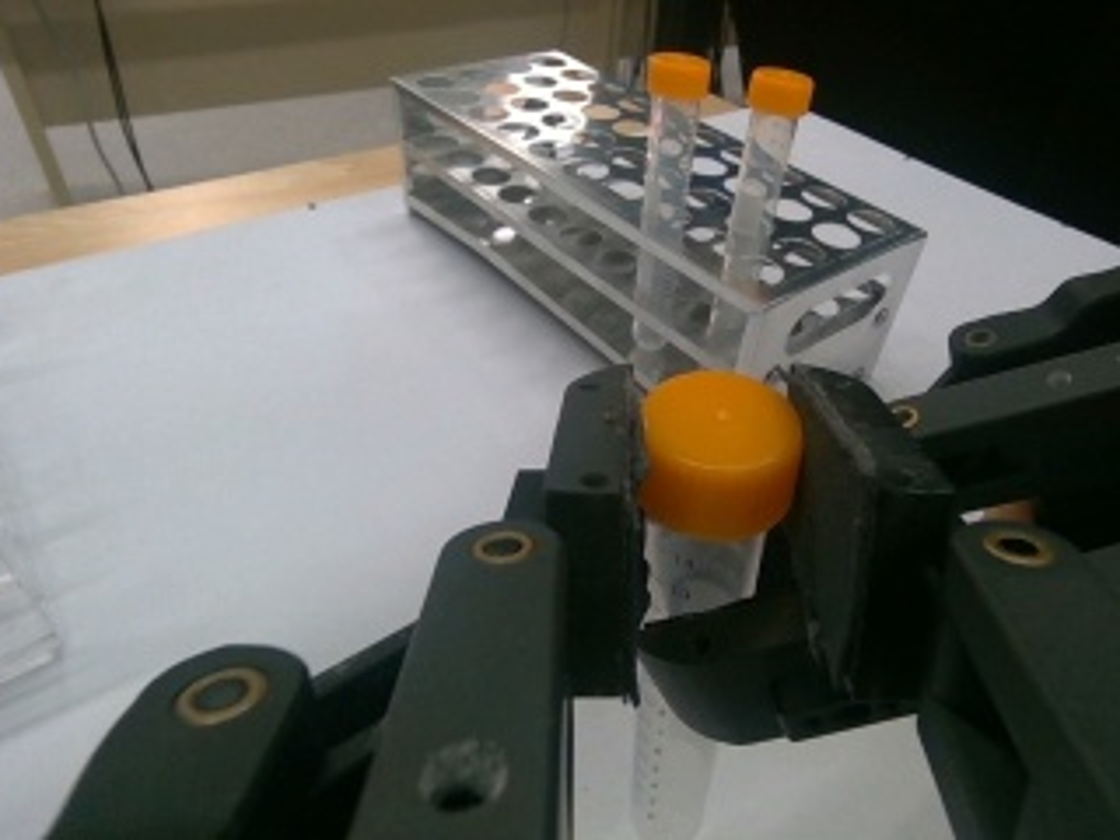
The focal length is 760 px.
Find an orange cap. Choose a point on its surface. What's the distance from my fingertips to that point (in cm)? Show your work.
Where the fingertips would meet: pixel (700, 433), depth ≈ 11.2 cm
Orange cap: pixel (722, 435), depth ≈ 9.4 cm
Ahead = object depth − fingertip depth = 9.4 − 11.2 = -1.8 cm
Right of the fingertips ≈ 0.1 cm
Down from the fingertips ≈ 0.0 cm
Total distance = √(ahead² + right² + down²) = √((-1.8)² + 0.1² + 0.0²) = 1.8 cm
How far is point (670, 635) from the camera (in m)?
0.105
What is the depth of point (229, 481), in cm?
26.3
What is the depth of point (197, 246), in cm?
37.3
